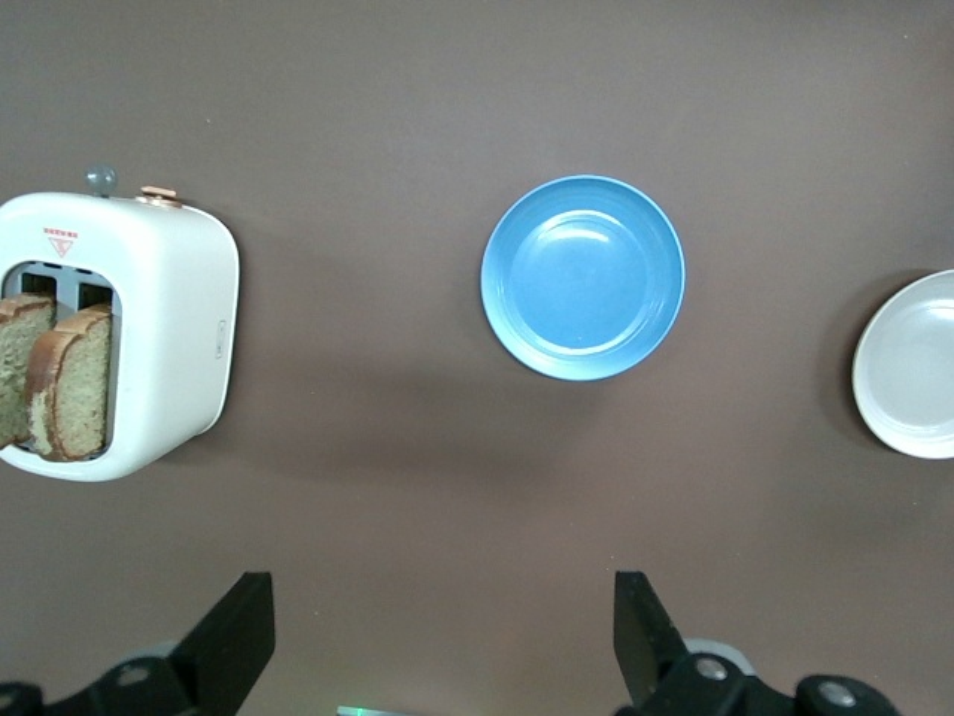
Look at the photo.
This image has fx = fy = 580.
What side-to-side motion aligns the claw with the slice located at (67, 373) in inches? Left 10.9 in
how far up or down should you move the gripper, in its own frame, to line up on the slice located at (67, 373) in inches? Up 1.4 in
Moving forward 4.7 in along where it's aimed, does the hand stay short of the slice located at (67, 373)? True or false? True
